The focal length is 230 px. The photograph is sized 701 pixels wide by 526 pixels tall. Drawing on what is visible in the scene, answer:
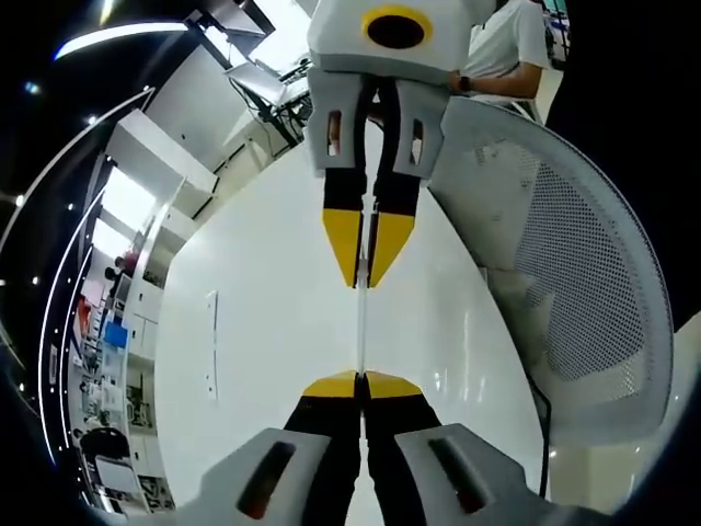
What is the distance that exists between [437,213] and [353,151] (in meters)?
0.26

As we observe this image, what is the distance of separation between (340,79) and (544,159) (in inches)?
8.45

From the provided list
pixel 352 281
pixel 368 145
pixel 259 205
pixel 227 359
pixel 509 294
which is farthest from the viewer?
pixel 259 205

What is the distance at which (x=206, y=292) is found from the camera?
1.959 ft

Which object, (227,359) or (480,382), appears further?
(227,359)

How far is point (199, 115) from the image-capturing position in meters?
2.93

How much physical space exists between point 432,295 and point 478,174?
0.17 m

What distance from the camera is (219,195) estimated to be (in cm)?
314.7

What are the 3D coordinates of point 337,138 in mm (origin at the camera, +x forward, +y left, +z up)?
(117, 11, 71)

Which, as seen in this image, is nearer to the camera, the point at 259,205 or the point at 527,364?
the point at 527,364

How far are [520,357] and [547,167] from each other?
8.64 inches

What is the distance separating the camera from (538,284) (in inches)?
8.25

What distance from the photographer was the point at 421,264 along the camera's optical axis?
0.33 m

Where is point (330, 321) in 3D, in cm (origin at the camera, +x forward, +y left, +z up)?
(35.4, 4.3, -8.9)

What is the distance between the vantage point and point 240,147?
148.83 inches

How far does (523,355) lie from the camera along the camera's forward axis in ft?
0.70

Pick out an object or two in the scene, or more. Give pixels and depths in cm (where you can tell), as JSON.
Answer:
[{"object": "clear plastic zip bag", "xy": [360, 329]}, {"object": "thin flat strip", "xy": [210, 345], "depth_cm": 48.1}, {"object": "white table", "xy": [263, 329], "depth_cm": 41.5}, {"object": "grey mesh office chair", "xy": [581, 285]}, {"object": "person", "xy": [504, 44]}]

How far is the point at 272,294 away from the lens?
44.5cm
